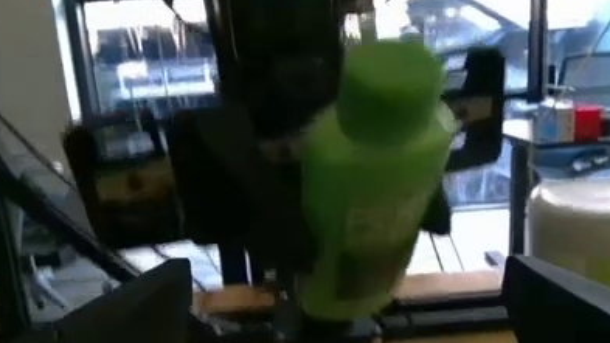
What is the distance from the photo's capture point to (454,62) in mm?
215

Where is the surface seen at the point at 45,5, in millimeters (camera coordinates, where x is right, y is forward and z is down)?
(-1522, 2963, -974)

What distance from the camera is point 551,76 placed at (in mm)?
3507

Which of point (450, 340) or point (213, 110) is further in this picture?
point (450, 340)

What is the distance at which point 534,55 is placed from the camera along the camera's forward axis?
3479mm

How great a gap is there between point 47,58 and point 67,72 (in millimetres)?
134

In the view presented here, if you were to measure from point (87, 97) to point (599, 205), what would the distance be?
3394 millimetres

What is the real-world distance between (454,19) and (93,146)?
362.3 centimetres

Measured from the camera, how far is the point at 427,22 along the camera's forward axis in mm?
3491

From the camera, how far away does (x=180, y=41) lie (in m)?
3.23

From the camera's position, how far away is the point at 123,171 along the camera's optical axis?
0.20 metres

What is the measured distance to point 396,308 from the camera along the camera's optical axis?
61.2cm

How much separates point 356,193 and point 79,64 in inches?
137.50

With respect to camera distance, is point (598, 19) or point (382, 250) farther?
point (598, 19)

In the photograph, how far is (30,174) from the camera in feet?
1.77

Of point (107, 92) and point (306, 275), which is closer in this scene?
point (306, 275)

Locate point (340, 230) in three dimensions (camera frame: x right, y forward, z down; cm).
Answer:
(0.9, 12.8, 1.5)
